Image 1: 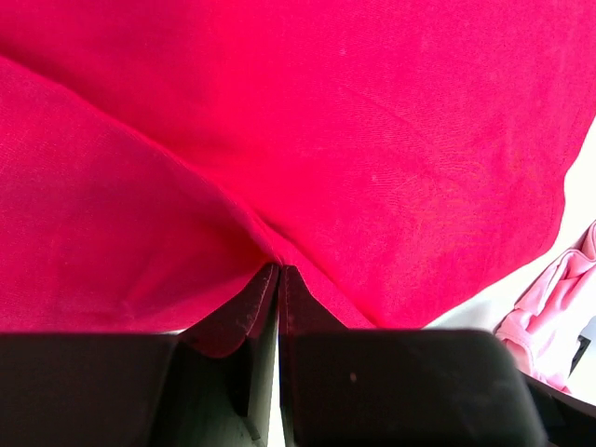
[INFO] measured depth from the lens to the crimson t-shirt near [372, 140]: 167 mm.
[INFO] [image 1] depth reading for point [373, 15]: 139 mm.
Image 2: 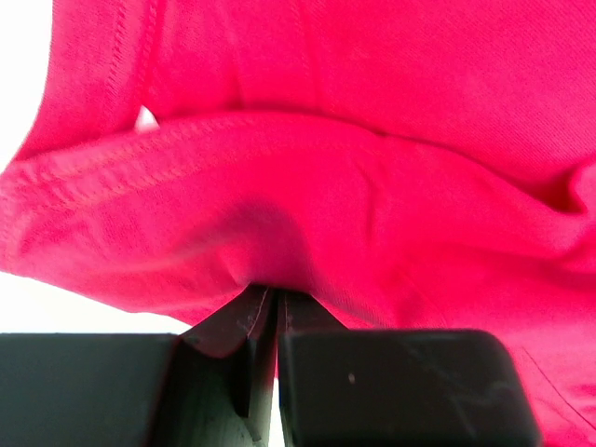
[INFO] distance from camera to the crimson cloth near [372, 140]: 112 mm.
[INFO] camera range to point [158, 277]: 137 mm.
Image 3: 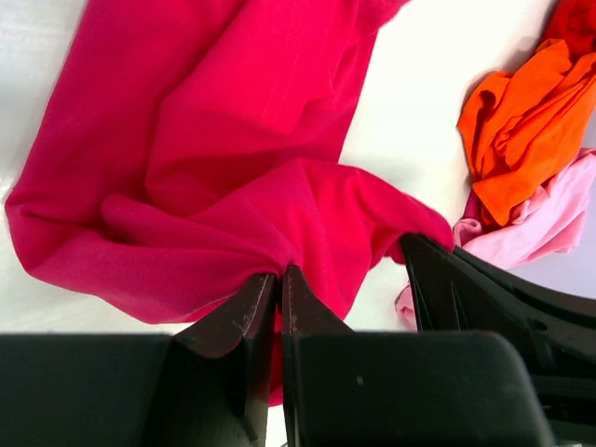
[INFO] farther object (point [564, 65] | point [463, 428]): Point [564, 65].
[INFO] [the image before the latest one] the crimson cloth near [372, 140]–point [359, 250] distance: 38 mm.
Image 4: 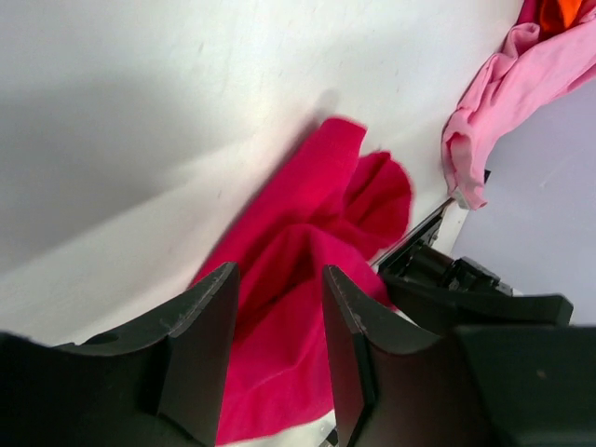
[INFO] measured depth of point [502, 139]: 683 mm.
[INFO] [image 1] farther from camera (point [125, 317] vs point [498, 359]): Point [125, 317].
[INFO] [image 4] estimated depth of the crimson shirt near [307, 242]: 217 mm.
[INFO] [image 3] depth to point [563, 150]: 472 mm.
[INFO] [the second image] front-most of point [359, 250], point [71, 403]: Point [71, 403].
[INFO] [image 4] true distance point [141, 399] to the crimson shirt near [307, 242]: 163 mm.
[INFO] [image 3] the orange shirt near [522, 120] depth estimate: 429 mm.
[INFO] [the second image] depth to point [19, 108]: 117 mm.
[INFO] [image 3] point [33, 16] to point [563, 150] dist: 563 mm.
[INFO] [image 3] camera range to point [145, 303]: 152 mm.
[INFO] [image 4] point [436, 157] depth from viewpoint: 447 mm.
